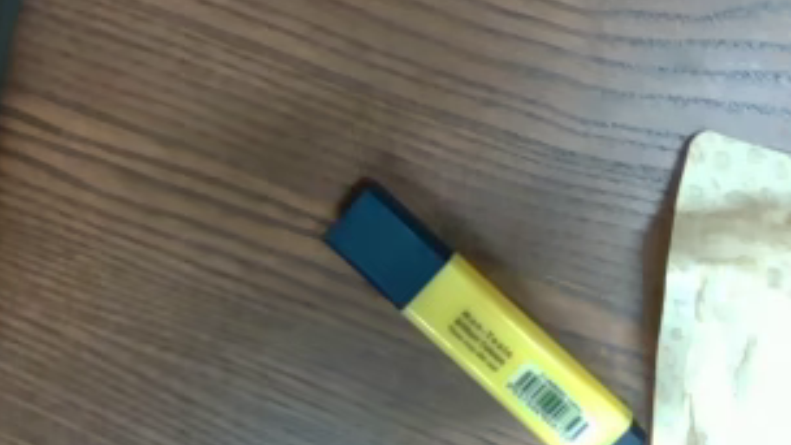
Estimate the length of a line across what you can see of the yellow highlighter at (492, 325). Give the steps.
True span ≈ 2.4 cm
Edges: (459, 362), (512, 304)
Span in pixels = √((512 − 459)² + (362 − 304)²) = 79 px
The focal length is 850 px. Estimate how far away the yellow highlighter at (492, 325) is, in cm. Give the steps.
Distance = focal length × true span ÷ span in pixels = 850 × 2.4 ÷ 79 = 25.8 cm
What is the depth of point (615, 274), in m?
0.264
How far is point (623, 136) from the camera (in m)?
0.258
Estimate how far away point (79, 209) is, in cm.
27.6
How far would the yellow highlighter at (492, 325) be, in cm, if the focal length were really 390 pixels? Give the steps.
Distance = focal length × true span ÷ span in pixels = 390 × 2.4 ÷ 79 = 11.8 cm
